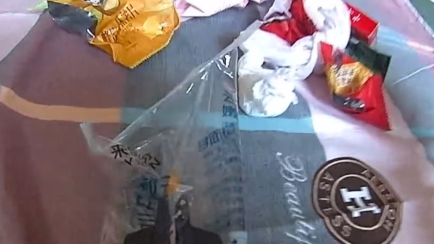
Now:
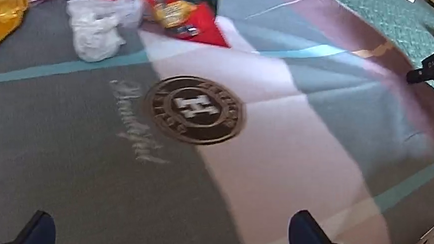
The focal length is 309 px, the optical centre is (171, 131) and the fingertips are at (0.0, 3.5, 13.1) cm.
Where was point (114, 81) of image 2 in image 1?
[280, 154]
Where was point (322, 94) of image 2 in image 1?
out of view
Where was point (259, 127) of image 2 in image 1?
[410, 234]
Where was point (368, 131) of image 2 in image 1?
out of view
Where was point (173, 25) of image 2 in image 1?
[342, 89]
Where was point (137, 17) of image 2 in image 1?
[308, 72]
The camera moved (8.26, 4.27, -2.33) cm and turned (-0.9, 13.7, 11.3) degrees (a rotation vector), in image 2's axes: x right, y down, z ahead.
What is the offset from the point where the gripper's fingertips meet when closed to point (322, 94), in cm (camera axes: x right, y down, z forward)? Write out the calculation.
Same point in image 1: out of view, so can't triangulate
Depth by eye ~ 28.6 cm
Right of the camera ~ 15.4 cm
Down from the camera ~ -3.8 cm
From the fingertips = (right, down, depth) - fingertips = (15.4, -3.8, 28.6) - (0.0, 3.5, 13.1) = (15.4, -7.3, 15.5) cm
Is that point where the fingertips would close? no
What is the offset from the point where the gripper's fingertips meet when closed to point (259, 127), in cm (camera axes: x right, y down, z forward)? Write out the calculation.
Same point in image 1: (410, 234)
Lens distortion: too large to triangulate
Depth by eye ~ 24.2 cm
Right of the camera ~ 7.1 cm
Down from the camera ~ -0.3 cm
From the fingertips = (right, down, depth) - fingertips = (7.1, -0.3, 24.2) - (0.0, 3.5, 13.1) = (7.1, -3.8, 11.1) cm
Is that point where the fingertips would close? no
